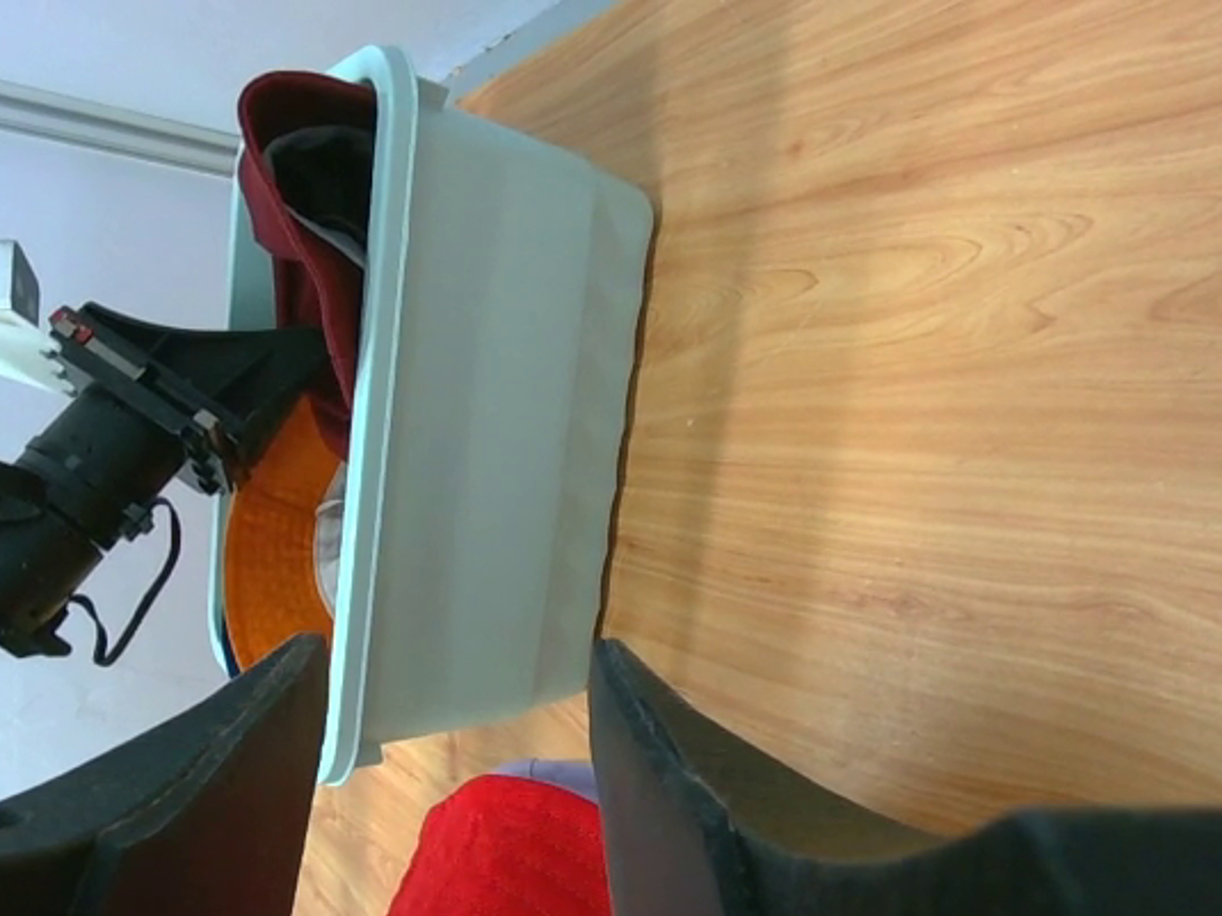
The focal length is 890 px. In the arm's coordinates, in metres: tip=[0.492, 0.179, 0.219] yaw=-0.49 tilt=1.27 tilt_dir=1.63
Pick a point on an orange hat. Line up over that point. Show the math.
Orange hat: pixel (275, 604)
Spot straight below the gripper: (1073, 644)
Gap right in the image ≈ -0.339 m
Gap up in the image ≈ 0.015 m
Image right, in the arm's axes = (cos(yaw), sin(yaw)) = (cos(-0.49), sin(-0.49)) = (0.882, -0.471)
Image up, in the arm's axes = (-sin(yaw), cos(yaw)) = (0.471, 0.882)
Move = gap right · image right + gap up · image up = -0.339 · (0.882, -0.471) + 0.015 · (0.471, 0.882) = (-0.292, 0.173) m
New position = tip + move = (0.492, 0.179) + (-0.292, 0.173) = (0.200, 0.352) m
Length of the move = √((-0.292)² + 0.173²) = 0.339 m
Lined up already (within 0.02 m)? 0.339 ≥ 0.02, so no
